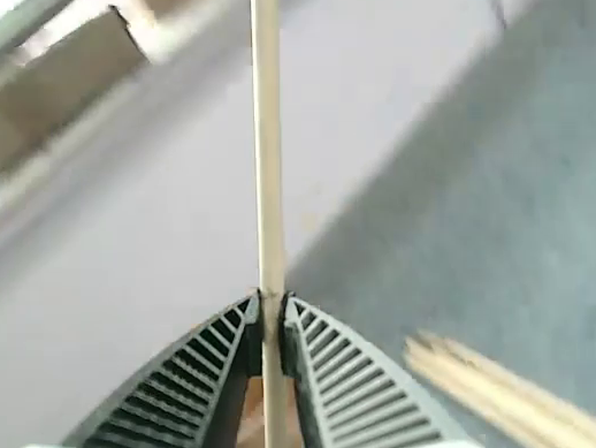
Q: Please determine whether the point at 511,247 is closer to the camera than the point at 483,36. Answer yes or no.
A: yes
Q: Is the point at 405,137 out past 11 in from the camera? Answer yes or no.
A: yes
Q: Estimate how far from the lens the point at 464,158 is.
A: The camera is 23.4 in from the point at 464,158.
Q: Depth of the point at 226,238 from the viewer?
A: About 22.7 in.
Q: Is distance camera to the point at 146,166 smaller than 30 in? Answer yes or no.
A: yes
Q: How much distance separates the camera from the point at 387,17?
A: Roughly 26.2 in.
